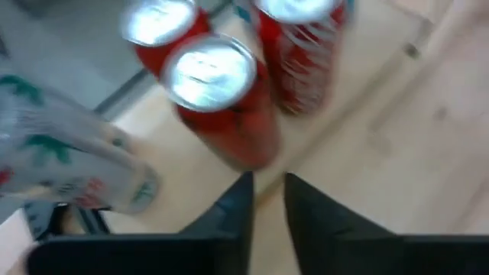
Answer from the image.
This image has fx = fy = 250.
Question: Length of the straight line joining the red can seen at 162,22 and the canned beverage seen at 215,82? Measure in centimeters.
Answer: 7.3

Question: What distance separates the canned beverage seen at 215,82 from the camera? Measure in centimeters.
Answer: 14.4

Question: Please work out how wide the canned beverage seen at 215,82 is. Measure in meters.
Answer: 0.059

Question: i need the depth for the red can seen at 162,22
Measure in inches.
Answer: 6.9

